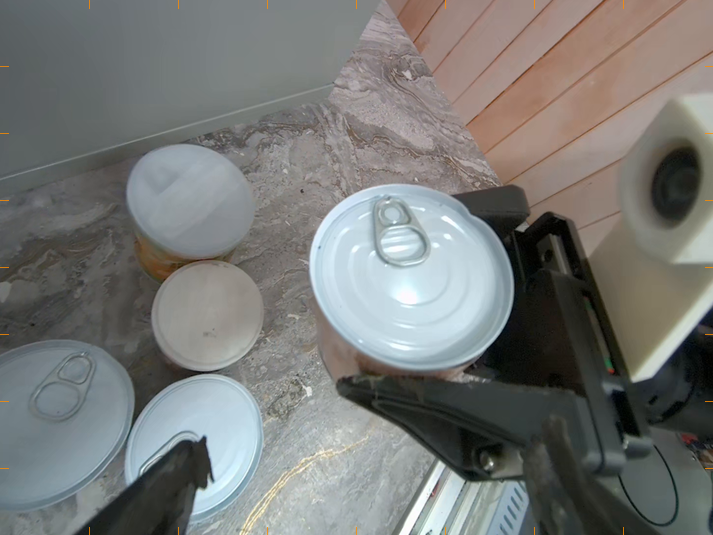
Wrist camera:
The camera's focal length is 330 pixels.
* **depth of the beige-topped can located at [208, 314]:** 21.0 centimeters
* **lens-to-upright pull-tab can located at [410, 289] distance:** 12.2 centimeters
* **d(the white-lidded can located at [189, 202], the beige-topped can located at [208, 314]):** 6.9 centimeters
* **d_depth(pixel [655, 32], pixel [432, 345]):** 34.2 centimeters
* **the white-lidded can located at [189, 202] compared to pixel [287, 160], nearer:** The white-lidded can located at [189, 202]
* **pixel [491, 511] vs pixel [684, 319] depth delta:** 26.3 centimeters
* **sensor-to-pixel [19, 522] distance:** 19.5 centimeters
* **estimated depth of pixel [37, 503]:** 16.1 centimeters
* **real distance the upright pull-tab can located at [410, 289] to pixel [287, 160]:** 29.1 centimeters
